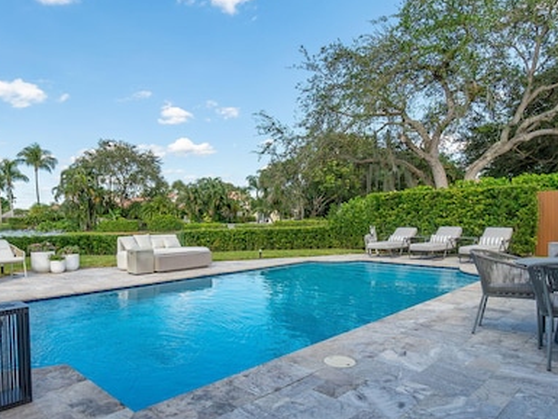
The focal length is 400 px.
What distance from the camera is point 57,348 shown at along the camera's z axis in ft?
15.5

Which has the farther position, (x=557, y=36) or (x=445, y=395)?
(x=557, y=36)

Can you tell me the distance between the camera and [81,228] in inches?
1160

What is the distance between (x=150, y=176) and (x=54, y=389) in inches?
1410

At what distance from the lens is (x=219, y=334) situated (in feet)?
17.8

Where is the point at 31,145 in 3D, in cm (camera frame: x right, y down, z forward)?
(-2971, -752, 4698)

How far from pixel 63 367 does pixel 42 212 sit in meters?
39.6

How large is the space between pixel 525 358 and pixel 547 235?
9402 millimetres

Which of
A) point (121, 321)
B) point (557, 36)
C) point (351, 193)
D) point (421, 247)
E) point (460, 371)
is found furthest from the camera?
point (351, 193)

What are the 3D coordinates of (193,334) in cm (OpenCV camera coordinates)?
(-119, 173, 541)

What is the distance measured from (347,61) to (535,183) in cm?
821

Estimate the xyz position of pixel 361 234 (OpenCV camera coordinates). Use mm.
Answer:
(3084, 979, 15417)

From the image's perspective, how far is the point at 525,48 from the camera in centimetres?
1612

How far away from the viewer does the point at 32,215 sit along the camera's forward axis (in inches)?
1475

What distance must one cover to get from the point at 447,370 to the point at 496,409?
0.73 m

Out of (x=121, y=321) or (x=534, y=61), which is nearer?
(x=121, y=321)

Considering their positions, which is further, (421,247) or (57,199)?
(57,199)

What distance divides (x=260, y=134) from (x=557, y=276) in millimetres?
16585

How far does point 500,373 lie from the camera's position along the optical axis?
11.2 ft

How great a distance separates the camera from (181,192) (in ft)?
115

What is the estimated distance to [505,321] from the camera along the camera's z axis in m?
5.15

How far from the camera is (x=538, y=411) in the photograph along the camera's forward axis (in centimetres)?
273

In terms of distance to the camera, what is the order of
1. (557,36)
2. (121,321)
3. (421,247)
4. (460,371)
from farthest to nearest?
(557,36) → (421,247) → (121,321) → (460,371)
